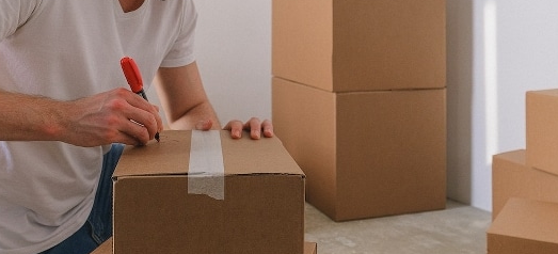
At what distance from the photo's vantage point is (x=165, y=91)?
5.34 feet

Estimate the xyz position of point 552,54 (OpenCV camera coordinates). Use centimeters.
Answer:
(101, -27, 277)

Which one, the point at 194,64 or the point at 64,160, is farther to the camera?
the point at 194,64

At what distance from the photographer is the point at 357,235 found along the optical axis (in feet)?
9.24

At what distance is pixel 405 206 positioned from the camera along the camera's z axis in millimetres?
3141

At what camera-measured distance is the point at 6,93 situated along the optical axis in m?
0.99

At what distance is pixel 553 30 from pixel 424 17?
0.52 m

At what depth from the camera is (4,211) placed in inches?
48.1

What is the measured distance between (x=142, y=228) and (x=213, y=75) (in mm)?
3043

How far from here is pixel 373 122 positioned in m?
3.04

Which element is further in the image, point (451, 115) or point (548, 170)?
point (451, 115)

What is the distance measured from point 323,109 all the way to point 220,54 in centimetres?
99

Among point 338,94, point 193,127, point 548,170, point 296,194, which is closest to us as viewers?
point 296,194

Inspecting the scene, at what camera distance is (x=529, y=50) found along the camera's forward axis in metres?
2.89

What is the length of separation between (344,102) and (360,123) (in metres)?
0.12

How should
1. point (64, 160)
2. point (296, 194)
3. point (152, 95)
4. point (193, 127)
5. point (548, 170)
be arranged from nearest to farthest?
point (296, 194) < point (64, 160) < point (193, 127) < point (548, 170) < point (152, 95)

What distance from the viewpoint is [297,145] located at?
3.39 m

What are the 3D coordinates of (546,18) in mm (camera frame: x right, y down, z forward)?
(990, -400, 2785)

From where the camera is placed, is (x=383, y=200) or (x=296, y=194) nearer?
(x=296, y=194)

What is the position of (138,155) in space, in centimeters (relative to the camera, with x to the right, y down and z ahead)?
(-18, 4, 96)

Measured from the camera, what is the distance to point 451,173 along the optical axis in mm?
3395

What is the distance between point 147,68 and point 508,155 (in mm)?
1463

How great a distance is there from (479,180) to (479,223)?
0.30 metres
